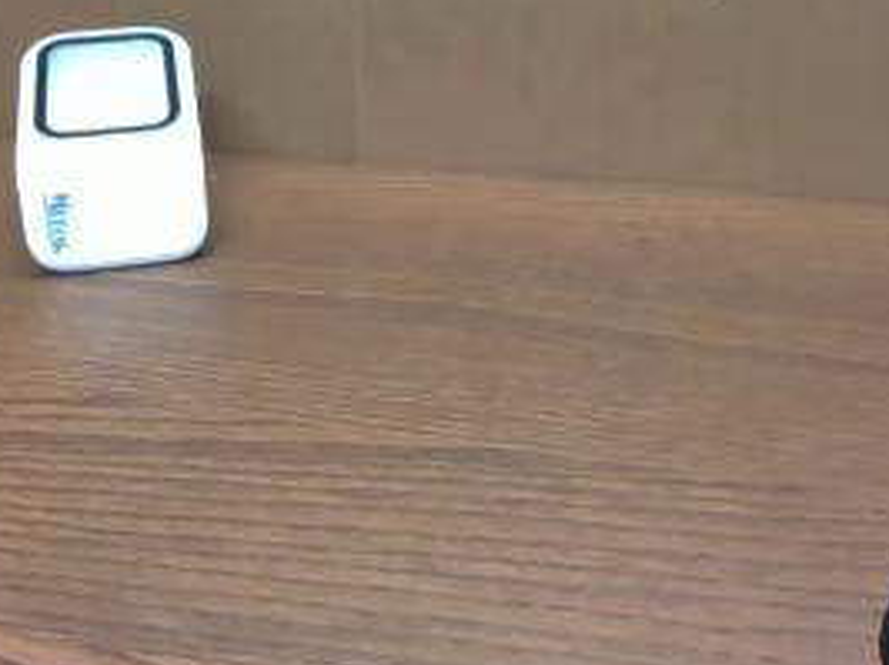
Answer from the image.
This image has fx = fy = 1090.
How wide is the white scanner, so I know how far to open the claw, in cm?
9.1
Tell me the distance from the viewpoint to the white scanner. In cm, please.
52.2
